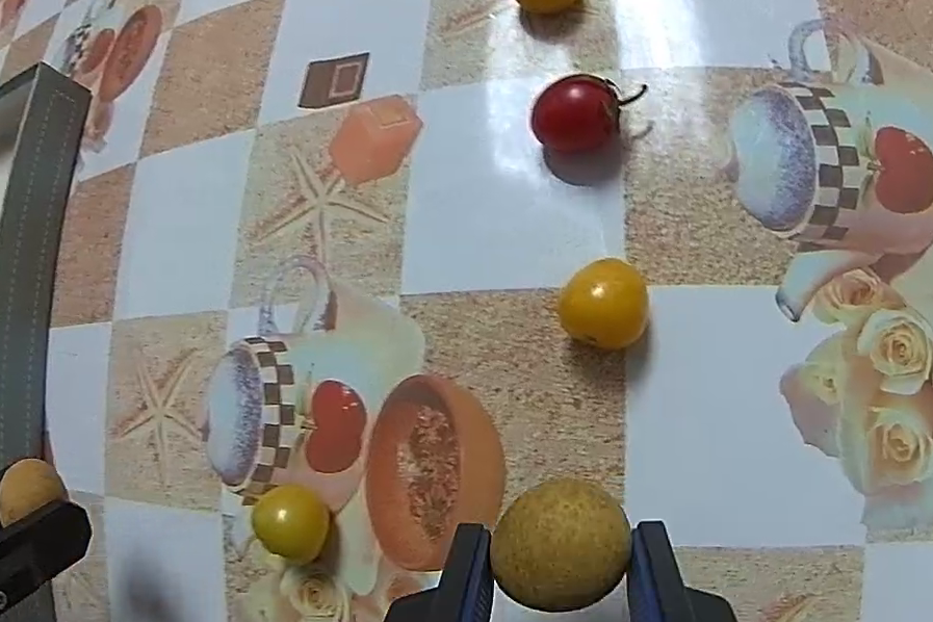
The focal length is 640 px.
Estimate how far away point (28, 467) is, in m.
0.131
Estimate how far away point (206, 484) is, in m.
0.182
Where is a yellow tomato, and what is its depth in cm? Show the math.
Pixel: (603, 300)
Edges: (591, 345), (619, 260)
Size in pixels = √((619 - 591)² + (345 - 260)²) = 89 px
Actual size ≈ 2.1 cm
Depth = focal length · actual size / size in pixels = 640 · 2.1 / 89 = 15.1 cm
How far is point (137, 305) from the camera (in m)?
0.195
